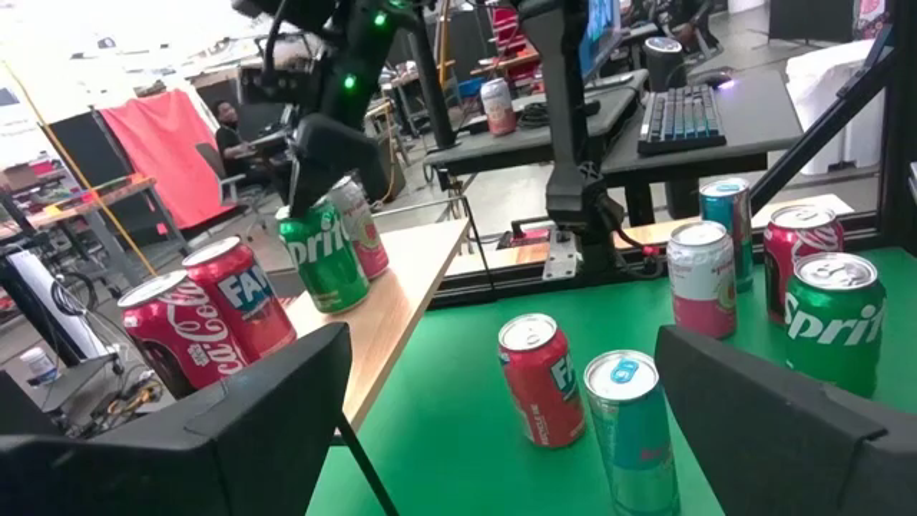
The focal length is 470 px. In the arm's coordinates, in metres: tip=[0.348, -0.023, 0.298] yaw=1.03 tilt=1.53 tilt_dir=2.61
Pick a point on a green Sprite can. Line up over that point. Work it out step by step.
Green Sprite can: pixel (323, 258)
Where the gripper would land: below the picture
Gap right in the picture ≈ -0.181 m
Gap up in the picture ≈ 0.351 m
Picture right, in the arm's axes = (cos(yaw), sin(yaw)) = (cos(1.03), sin(1.03)) = (0.515, 0.857)
Picture up, in the arm's axes = (-sin(yaw), cos(yaw)) = (-0.857, 0.515)
Move = gap right × picture right + gap up × picture up = -0.181 × (0.515, 0.857) + 0.351 × (-0.857, 0.515) = (-0.394, 0.026) m
Goal = tip + move = (0.348, -0.023) + (-0.394, 0.026) = (-0.046, 0.003) m
Length of the move = √((-0.394)² + 0.026²) = 0.395 m
Lined up before the move (within 0.02 m)? 0.395 ≥ 0.02, so no
